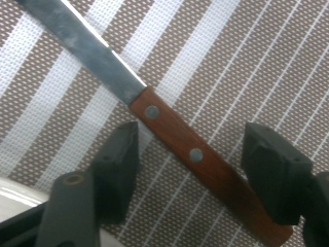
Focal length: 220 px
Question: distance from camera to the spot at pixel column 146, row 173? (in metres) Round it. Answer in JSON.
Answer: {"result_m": 0.11}

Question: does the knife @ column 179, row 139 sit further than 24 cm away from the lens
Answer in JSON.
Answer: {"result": false}

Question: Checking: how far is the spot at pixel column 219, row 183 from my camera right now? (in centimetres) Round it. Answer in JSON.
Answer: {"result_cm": 9}

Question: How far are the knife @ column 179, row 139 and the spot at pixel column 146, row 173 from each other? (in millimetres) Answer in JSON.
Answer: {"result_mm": 26}

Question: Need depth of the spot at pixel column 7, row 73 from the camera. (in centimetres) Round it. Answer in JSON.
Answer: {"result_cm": 11}

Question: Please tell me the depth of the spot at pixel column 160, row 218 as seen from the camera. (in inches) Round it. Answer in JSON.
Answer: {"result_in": 5}

